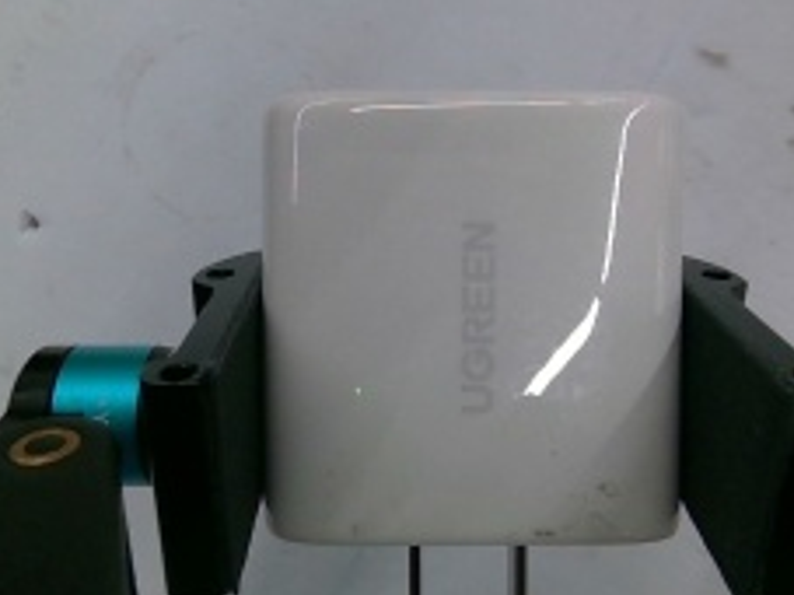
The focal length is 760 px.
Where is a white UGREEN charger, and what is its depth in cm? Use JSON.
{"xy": [470, 414], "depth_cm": 9.0}
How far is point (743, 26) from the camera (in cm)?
18.6
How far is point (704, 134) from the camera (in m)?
0.184
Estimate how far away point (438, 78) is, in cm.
18.9
